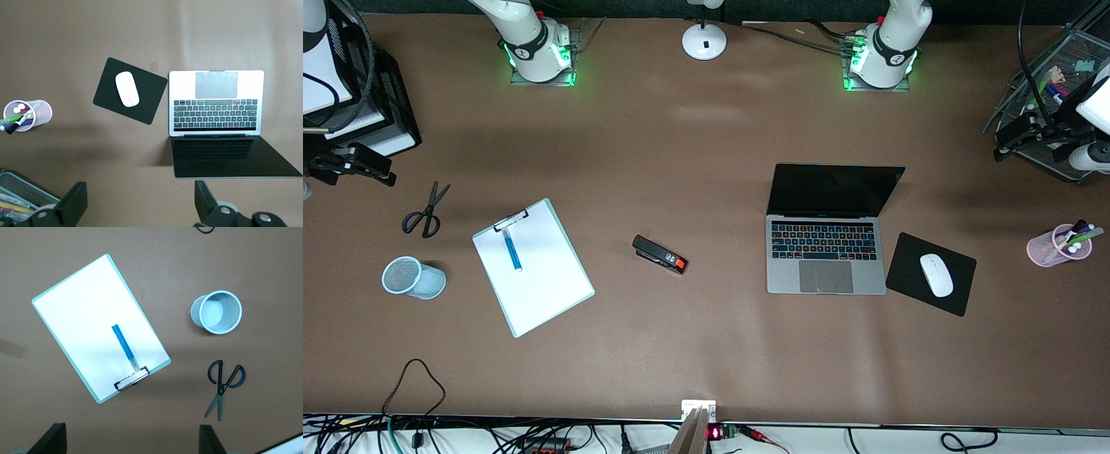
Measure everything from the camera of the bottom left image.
Along the line the hand is pointing, how far ahead of the fingertips does the blue marker near [124, 345] lie? Roughly 39.5 cm
Estimate how much forward motion is left before the fingertips come level with the white clipboard near [81, 317]. Roughly 40.7 cm
Teleop check: in the wrist view, should I jog up or down to line up with the white clipboard near [81, 317], and how far? 8.7 cm up
Looking at the image, how far left or right of the fingertips is the white clipboard near [81, 317]? 15.2 cm left
is the blue marker near [124, 345] left of the jaws
True or false? True
